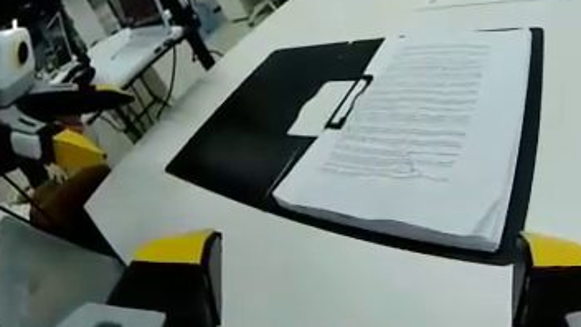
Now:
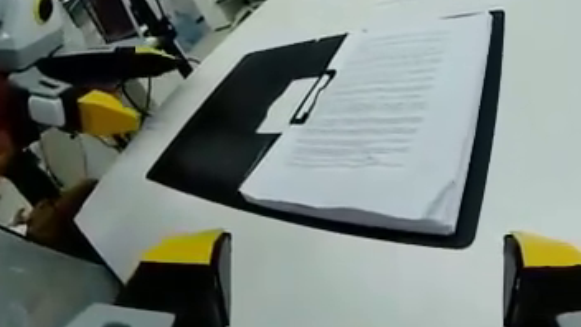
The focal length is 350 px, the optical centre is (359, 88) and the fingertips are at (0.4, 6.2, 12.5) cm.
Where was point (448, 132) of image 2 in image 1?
[492, 149]
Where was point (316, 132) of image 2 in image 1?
[354, 140]
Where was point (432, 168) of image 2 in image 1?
[478, 184]
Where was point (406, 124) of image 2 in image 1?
[449, 138]
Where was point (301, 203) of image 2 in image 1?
[340, 212]
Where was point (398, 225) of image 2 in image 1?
[444, 240]
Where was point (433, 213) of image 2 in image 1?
[481, 230]
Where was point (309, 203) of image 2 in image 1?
[349, 213]
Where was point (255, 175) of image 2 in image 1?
[288, 180]
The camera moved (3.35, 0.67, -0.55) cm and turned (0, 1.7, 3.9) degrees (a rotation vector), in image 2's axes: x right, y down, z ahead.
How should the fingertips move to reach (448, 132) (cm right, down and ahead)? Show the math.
Match in image 1: (492, 149)
Lens distortion: too large to triangulate
Estimated depth ≈ 29.0 cm
Right of the camera ≈ 7.5 cm
Down from the camera ≈ 3.8 cm
Offset = (right, down, depth) − fingertips = (7.5, 3.8, 29.0) − (0.4, 6.2, 12.5) = (7.1, -2.4, 16.5) cm
Between the fingers? no
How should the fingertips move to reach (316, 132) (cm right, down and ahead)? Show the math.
Match in image 1: (354, 140)
Lens distortion: small
Corrected for the turn = (354, 140) rotated by (0, -1.7, -3.9) degrees = (347, 141)
Parallax in x = 347 − 316 = 31 px
Pixels from centre = 347 − 359 = -12 px
Depth = (focal length × move right − pixels from centre × move ahead) ÷ parallax = (350 × 3.35 − (-12) × (-0.55)) ÷ 31 = (1172.5 − 6.6) ÷ 31 = 1165.9 ÷ 31 = 37.6 cm
Right of the camera = (x − centre x) × depth ÷ focal length = (316 − 359) × 37.6 ÷ 350 = -4.6 cm
Down from the camera = (y − centre y) × depth ÷ focal length = (132 − 88) × 37.6 ÷ 350 = 4.7 cm
Offset = (right, down, depth) − fingertips = (-4.6, 4.7, 37.6) − (0.4, 6.2, 12.5) = (-5.0, -1.5, 25.1) cm
Between the fingers? no
